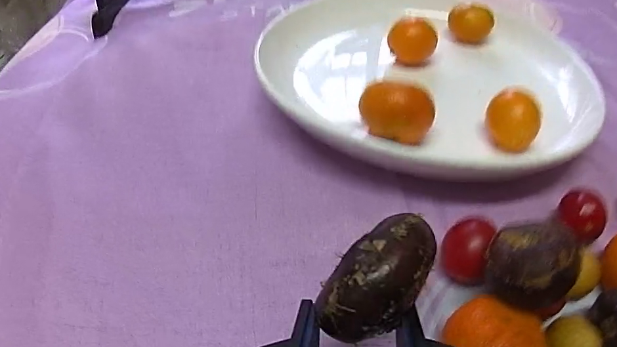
<question>If the robot clears objects from left to right in the image, which does it pick first, the green-brown fruit at 381,275 or the orange at 501,346?
[1] the green-brown fruit
[2] the orange</question>
<answer>[1]</answer>
<question>To push the green-brown fruit at 381,275 closer to the orange at 501,346, which way in the camera image should the gripper shove it, right or left?
[1] left
[2] right</question>
<answer>[2]</answer>
